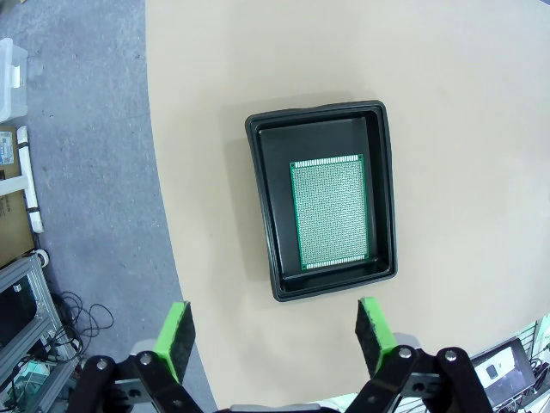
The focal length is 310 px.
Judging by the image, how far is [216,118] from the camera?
29.6cm

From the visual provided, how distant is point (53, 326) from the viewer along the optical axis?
1.065m

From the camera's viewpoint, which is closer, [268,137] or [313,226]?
[268,137]

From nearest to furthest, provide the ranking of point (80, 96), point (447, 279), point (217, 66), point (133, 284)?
point (217, 66) < point (447, 279) < point (80, 96) < point (133, 284)

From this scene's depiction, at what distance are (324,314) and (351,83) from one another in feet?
0.874

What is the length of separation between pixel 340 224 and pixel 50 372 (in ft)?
4.996

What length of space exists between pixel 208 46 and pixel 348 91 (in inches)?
5.97

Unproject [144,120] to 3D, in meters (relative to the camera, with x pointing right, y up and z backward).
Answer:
(-0.502, 0.347, -1.086)

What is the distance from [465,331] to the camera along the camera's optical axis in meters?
0.395

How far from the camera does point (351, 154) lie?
0.315m

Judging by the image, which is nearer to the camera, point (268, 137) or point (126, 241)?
point (268, 137)

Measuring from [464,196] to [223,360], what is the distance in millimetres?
372

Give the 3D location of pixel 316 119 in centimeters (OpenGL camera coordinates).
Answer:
(4.0, 8.9, -29.3)

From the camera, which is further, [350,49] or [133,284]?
[133,284]

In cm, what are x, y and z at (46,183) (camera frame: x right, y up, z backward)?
(-100.1, 11.7, -109.3)

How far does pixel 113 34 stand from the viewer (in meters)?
0.986

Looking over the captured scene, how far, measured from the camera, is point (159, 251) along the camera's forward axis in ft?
3.983

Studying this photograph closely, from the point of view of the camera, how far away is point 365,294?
35.7cm

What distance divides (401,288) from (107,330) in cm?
142.6

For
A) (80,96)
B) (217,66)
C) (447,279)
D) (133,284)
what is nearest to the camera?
(217,66)

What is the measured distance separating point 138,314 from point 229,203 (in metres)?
1.220

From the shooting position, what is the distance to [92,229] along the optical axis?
45.80 inches

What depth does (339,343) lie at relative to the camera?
37.1 cm
